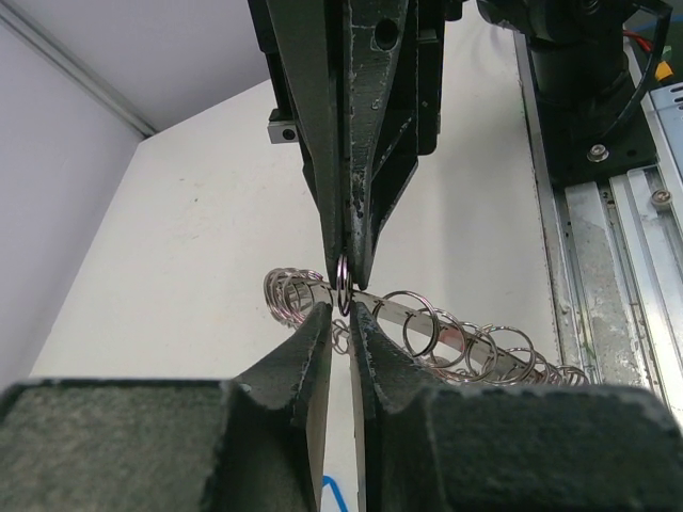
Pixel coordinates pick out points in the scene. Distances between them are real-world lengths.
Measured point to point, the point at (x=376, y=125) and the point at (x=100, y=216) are 0.767 m apart.
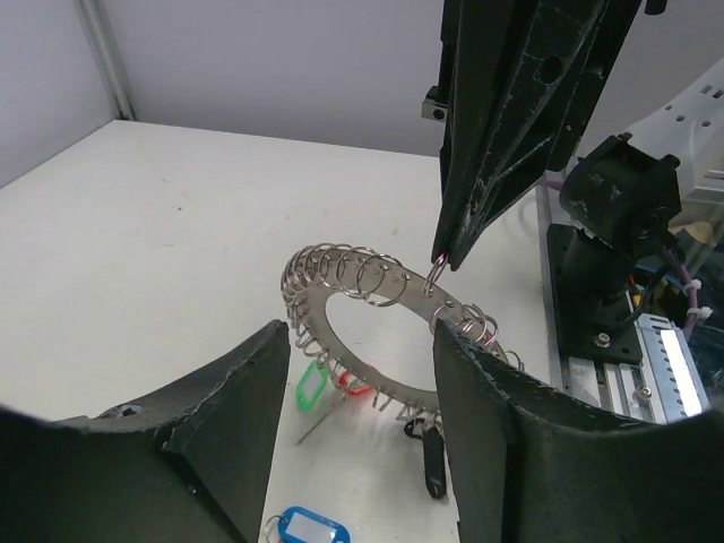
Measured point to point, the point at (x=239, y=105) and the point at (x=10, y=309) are 0.474 m apart.
